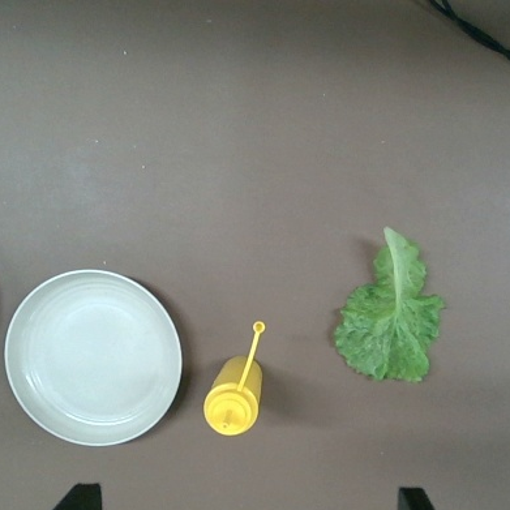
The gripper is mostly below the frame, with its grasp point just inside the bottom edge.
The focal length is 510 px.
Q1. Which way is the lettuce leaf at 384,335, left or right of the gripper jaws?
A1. Compared with the jaws, the lettuce leaf at 384,335 is off to the right.

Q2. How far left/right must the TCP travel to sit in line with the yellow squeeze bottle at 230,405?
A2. The side offset from the fingertips to the yellow squeeze bottle at 230,405 works out to 1.4in to the left.

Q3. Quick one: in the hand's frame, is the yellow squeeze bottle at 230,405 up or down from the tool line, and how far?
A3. For the arm to point straight at the yellow squeeze bottle at 230,405, its up/down shift in the end effector's frame is 1.9in down.

